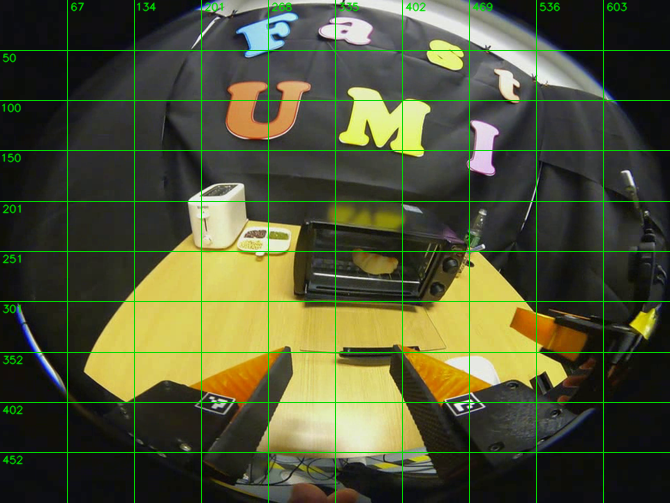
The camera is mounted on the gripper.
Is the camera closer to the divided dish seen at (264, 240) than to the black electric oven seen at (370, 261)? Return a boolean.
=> false
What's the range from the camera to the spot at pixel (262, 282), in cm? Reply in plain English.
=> That's 47.3 cm.
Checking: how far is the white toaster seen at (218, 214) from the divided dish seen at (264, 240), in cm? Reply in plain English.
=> Roughly 16.2 cm in a straight line.
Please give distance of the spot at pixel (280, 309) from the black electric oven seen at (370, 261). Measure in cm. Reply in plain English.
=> The distance is about 21.1 cm.
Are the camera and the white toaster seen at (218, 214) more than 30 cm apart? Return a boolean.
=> true
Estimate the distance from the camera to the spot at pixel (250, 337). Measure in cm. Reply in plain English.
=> Maybe 33.6 cm.
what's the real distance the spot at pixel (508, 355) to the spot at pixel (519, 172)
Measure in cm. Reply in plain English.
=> Around 95.4 cm, point to point.
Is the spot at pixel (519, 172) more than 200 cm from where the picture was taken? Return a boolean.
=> false
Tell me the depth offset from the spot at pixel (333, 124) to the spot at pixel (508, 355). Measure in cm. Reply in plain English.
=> Around -35.4 cm, I think.
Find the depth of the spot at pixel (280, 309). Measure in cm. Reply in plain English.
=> 40.9 cm.
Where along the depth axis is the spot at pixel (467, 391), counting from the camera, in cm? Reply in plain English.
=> About 7.1 cm.
